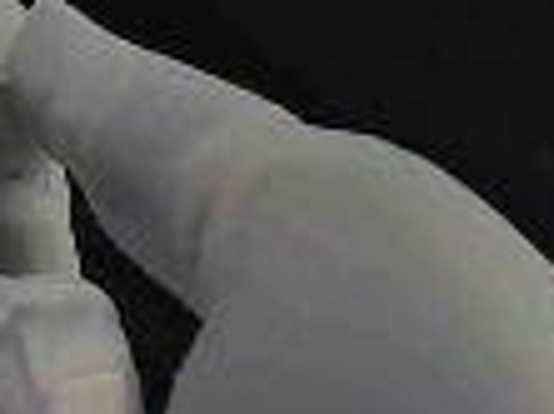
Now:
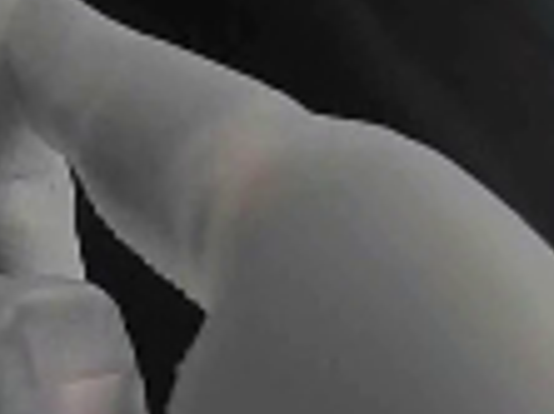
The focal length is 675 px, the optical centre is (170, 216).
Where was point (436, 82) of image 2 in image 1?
[506, 123]
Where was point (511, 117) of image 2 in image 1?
out of view
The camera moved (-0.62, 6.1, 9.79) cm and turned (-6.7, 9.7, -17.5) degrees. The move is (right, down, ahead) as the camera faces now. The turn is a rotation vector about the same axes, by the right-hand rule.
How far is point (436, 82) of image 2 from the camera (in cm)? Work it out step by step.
Same point in image 1: (506, 123)
Lens distortion: too large to triangulate
Depth by eye: about 91.0 cm
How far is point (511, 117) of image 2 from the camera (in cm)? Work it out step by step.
Same point in image 1: out of view, so can't triangulate
Depth by eye: about 103.0 cm
